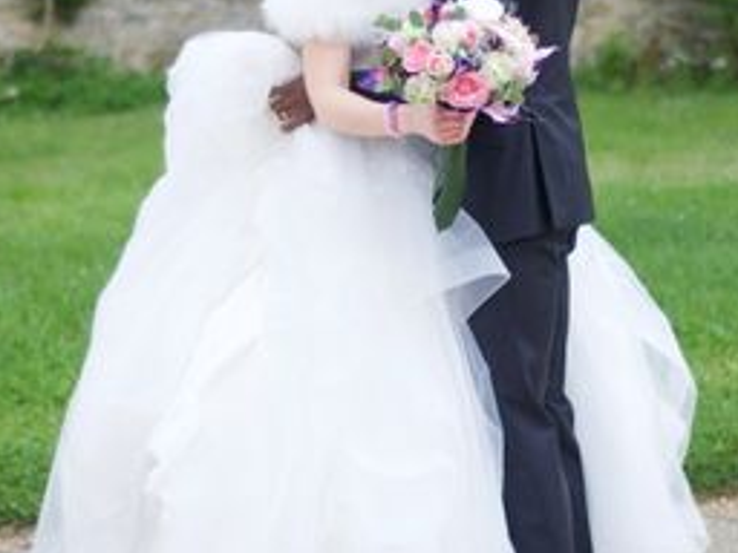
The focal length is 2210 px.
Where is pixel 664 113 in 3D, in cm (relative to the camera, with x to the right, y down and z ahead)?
(209, -115, 1559)

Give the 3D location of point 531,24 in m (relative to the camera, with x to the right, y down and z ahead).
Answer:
(0.35, -0.54, 4.69)

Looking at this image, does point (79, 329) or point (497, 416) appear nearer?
point (497, 416)

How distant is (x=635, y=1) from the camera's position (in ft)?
58.8

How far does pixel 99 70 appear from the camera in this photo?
17.1 metres

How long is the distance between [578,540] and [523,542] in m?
0.21

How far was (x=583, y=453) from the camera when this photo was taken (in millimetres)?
5048

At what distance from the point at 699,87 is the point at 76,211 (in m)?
7.71

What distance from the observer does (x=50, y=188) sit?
39.8ft

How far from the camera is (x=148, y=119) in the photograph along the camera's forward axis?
15847 mm

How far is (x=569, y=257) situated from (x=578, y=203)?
406mm

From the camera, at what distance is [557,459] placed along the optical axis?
4.79 m

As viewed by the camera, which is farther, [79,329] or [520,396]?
[79,329]

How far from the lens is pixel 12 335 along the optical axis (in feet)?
27.0

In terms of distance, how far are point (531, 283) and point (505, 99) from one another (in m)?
0.58

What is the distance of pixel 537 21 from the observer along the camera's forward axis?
4.68 meters

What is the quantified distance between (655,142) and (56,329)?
6.34m

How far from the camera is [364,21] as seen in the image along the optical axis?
4.59 meters

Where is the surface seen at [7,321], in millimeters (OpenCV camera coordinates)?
(-1374, 168, 8439)

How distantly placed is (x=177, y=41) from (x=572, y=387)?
12695mm
